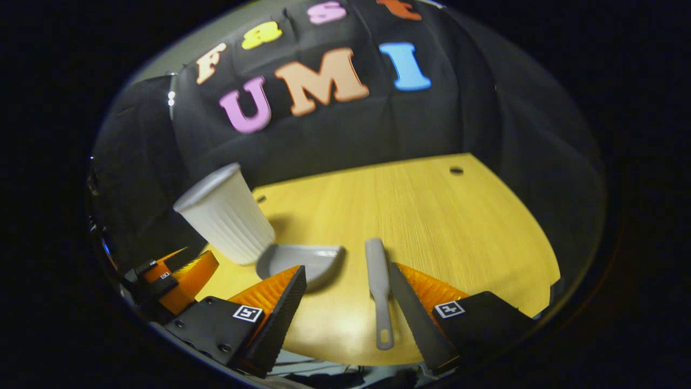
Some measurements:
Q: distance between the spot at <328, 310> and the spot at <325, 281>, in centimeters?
5.8
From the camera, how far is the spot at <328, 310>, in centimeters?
22.4
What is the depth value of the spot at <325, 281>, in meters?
0.268
